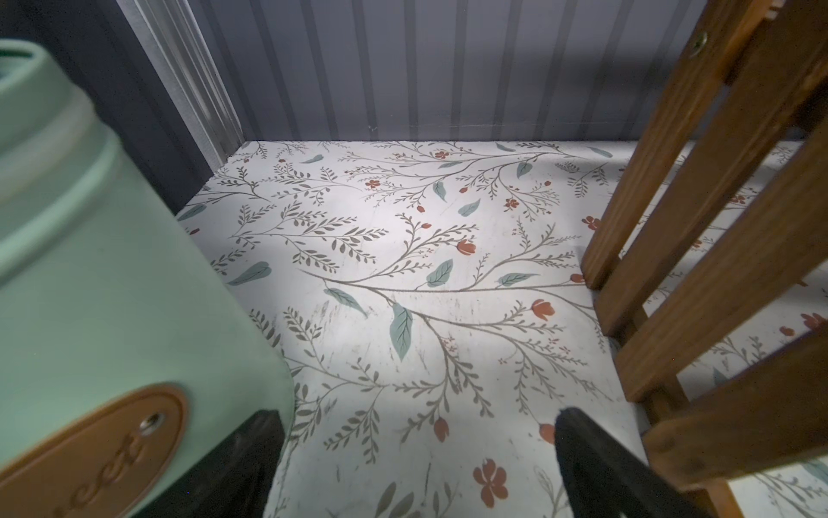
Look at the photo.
1. Before grasping the green pencil cup near [113, 268], does the gripper need to go left? (yes/no)
Yes.
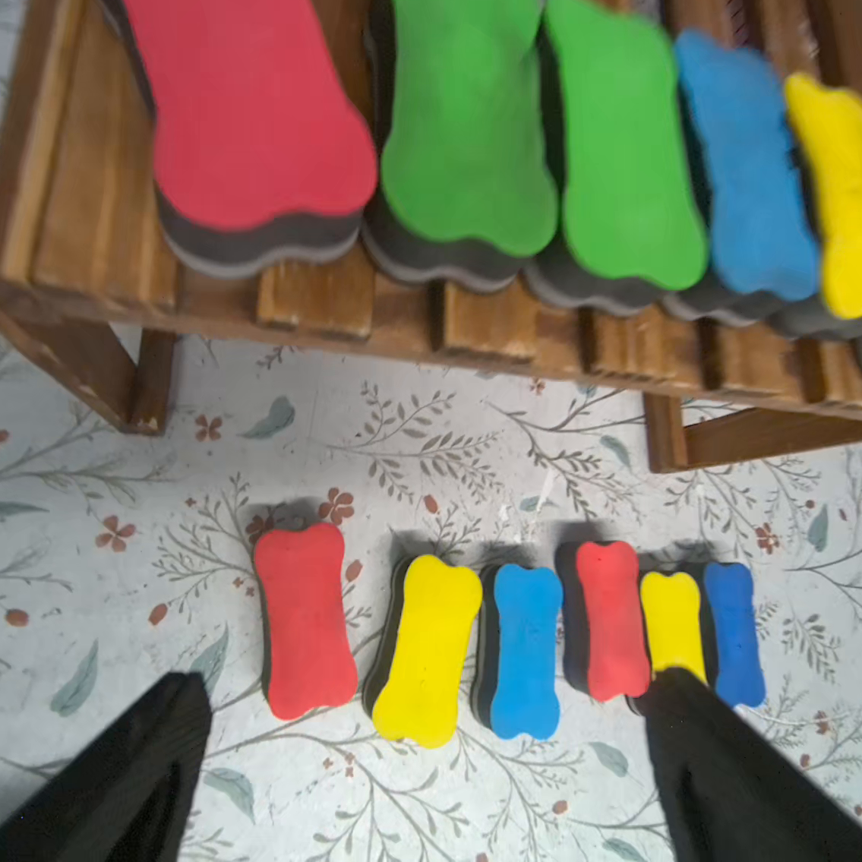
2. Before grasping the red eraser near [307, 621], does the gripper need to go left? (yes/no)
Yes.
